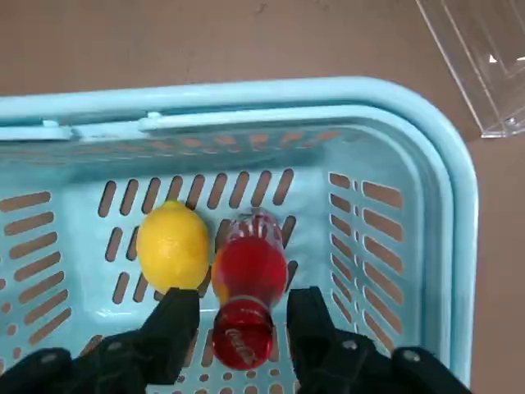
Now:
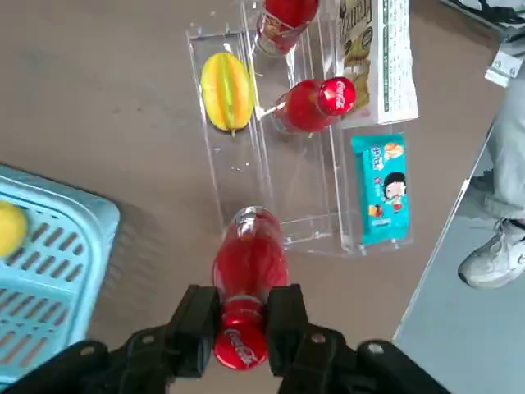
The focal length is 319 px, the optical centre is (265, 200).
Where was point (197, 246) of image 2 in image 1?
hidden
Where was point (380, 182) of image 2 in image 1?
out of view
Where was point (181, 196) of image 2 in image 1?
hidden
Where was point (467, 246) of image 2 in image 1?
out of view
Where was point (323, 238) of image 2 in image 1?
out of view
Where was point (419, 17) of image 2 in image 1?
out of view
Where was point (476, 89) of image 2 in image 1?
out of view
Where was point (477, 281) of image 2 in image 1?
out of view
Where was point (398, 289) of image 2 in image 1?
out of view
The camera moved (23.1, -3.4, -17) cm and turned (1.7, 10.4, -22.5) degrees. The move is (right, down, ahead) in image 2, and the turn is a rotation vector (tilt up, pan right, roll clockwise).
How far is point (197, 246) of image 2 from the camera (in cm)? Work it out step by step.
In image 1: hidden, so can't triangulate
Depth by eye: about 51.6 cm
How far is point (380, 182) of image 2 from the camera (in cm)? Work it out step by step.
In image 1: out of view, so can't triangulate
Depth by eye: about 33.7 cm
